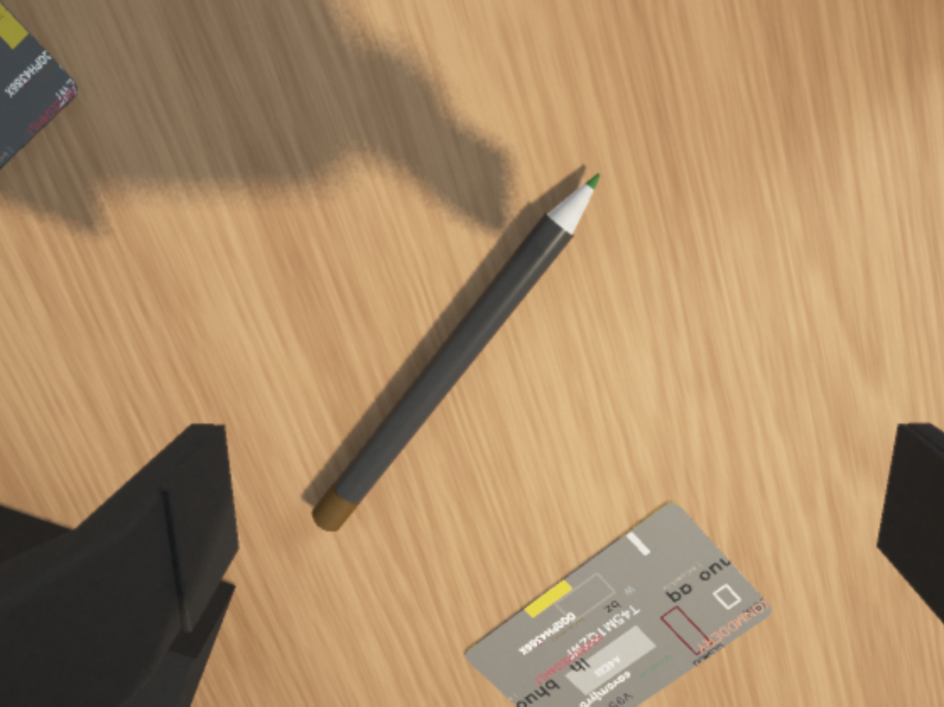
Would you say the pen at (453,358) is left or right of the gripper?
left

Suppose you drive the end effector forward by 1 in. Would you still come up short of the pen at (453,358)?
yes

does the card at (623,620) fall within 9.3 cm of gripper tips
no

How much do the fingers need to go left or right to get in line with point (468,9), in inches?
left by 0.6

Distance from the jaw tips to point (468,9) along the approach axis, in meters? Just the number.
0.094

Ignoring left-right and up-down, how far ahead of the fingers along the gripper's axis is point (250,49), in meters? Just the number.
0.093

